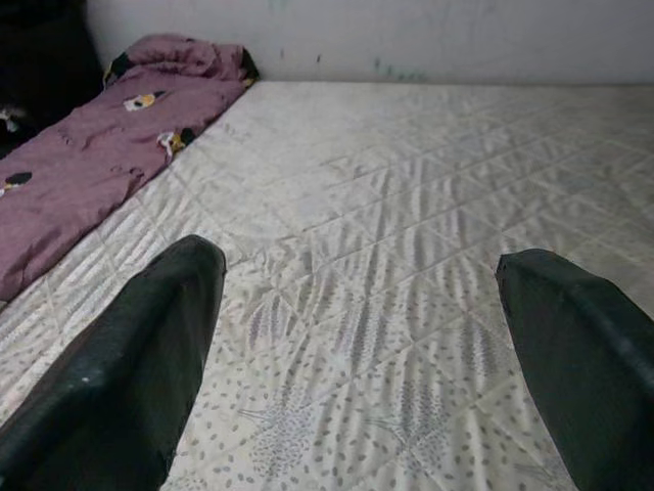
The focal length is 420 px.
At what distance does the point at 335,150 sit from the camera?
0.976 metres

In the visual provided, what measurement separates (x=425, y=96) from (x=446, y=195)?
52.7cm

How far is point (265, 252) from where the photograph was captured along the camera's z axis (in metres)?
0.707

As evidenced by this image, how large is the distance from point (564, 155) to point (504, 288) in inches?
37.64

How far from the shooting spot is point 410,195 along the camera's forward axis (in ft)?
2.664

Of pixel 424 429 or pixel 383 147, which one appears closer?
pixel 424 429

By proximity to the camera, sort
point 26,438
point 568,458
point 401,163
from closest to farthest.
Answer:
point 26,438
point 568,458
point 401,163

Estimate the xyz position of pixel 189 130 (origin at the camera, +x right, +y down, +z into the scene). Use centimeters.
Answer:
(-35.3, -28.5, 106.6)

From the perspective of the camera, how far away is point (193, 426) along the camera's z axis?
472 millimetres

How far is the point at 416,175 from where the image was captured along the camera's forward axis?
873 millimetres

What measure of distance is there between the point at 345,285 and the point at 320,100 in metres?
0.773

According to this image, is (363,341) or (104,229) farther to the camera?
(104,229)

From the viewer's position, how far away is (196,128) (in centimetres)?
108.6

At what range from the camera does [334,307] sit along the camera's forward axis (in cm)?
59.9

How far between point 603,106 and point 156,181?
44.75 inches

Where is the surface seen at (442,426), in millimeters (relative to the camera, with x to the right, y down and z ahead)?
(126, 202, 456)

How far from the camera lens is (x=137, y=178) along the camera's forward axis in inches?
35.62

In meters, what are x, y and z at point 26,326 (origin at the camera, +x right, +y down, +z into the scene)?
(-0.441, 0.124, 0.610)

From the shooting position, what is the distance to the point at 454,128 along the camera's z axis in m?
1.043

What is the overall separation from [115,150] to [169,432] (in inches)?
42.17

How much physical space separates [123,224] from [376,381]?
0.573 metres

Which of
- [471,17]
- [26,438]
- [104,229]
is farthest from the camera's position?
[471,17]
